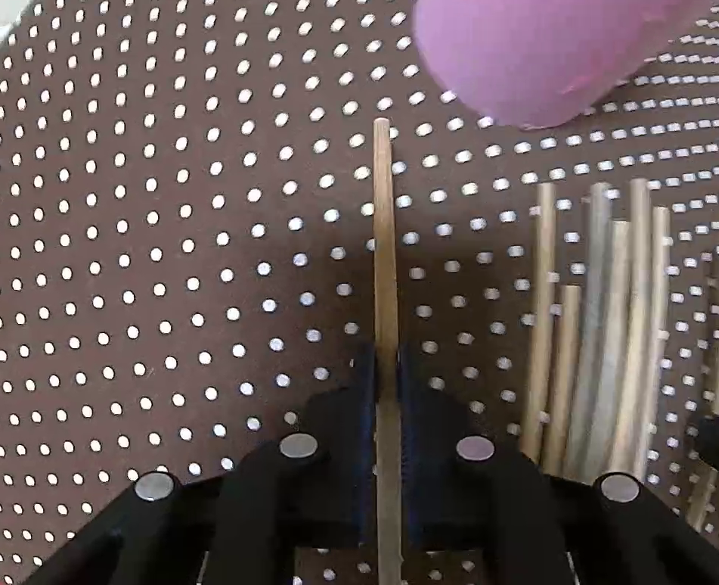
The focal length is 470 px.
1. distance from camera to the spot at pixel <385, 464> (cm)? Digits only.
12.9
2. Please report the distance between the lens and the brown polka-dot tablecloth at pixel <119, 227>. (Unit: cm) Digits only.
13.7
3. how far the spot at pixel <136, 3> from the brown polka-dot tablecloth at pixel <119, 227>
(Unit: cm) Digits only.
8.9
4. What's the z-distance of the spot at pixel <577, 323> from the camera (cm)? Digits only.
14.4
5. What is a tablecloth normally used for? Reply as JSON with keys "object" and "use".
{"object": "tablecloth", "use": "covering and protecting a table"}
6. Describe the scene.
A black gripper at the bottom of the view is around a thin wooden stick, over a brown surface with white dots. More thin sticks lie side by side to the right. Part of a rounded pink object shows at the top right.
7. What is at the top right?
A smooth, rounded pink object
